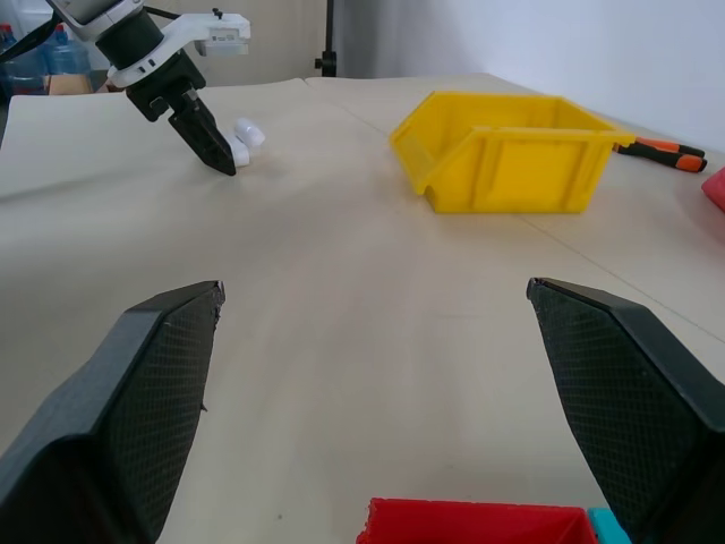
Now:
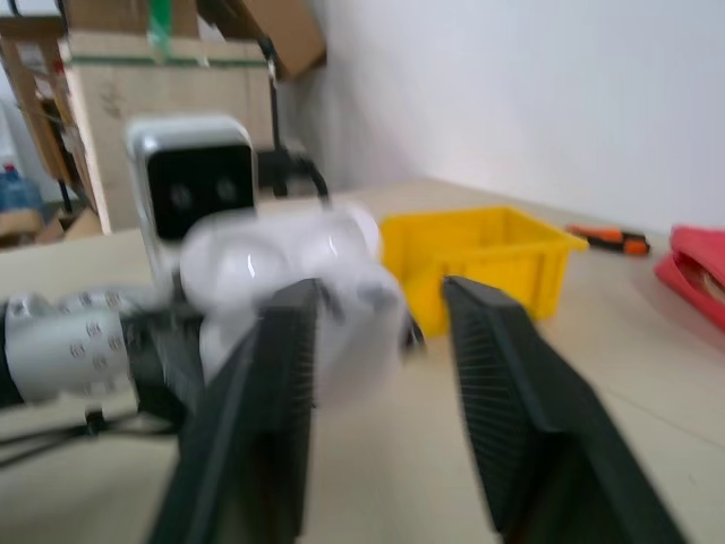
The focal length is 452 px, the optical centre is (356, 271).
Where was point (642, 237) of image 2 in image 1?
[701, 153]
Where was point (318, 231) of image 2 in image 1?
moved
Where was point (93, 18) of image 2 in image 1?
out of view
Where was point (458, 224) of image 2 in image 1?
[505, 110]
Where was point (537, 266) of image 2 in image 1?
[577, 156]
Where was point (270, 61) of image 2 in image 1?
out of view
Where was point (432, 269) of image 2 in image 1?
[468, 141]
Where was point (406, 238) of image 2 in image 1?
[449, 117]
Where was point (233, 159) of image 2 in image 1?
out of view
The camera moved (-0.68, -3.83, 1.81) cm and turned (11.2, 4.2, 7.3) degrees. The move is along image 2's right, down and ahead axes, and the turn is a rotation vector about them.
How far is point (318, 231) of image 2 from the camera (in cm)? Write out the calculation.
In image 1: it moved, so can't triangulate
Estimated depth ≈ 13.0 cm
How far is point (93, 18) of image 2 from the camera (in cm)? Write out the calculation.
In image 1: out of view, so can't triangulate
Estimated depth ≈ 80.7 cm
